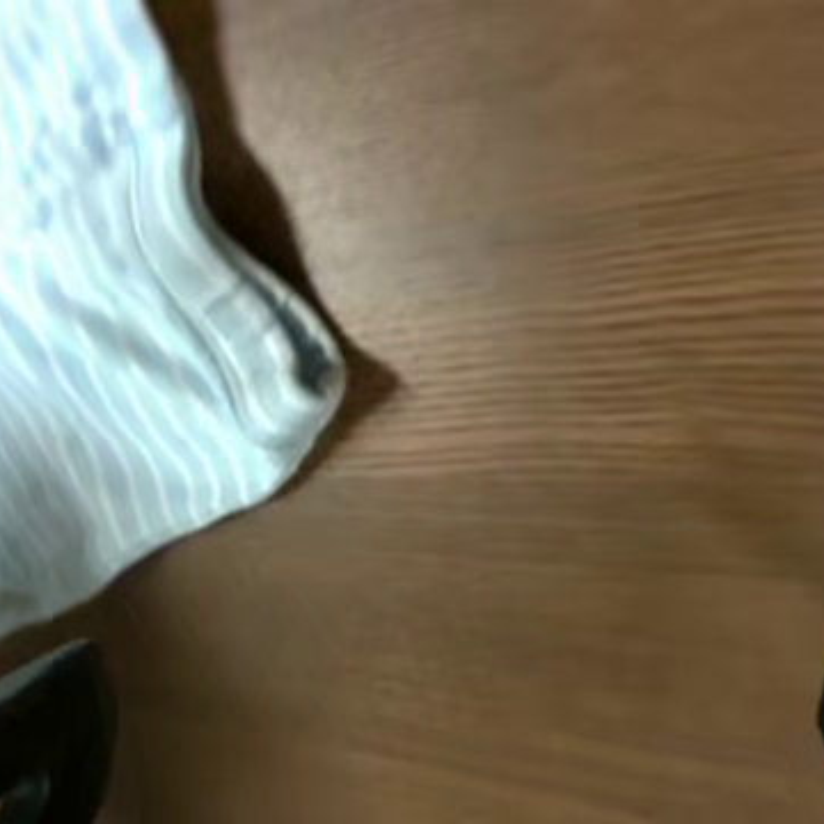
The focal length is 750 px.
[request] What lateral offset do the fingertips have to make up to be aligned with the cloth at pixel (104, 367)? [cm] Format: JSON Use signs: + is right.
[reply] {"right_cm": -11.0}
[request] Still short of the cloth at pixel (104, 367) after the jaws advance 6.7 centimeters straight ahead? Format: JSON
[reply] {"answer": true}
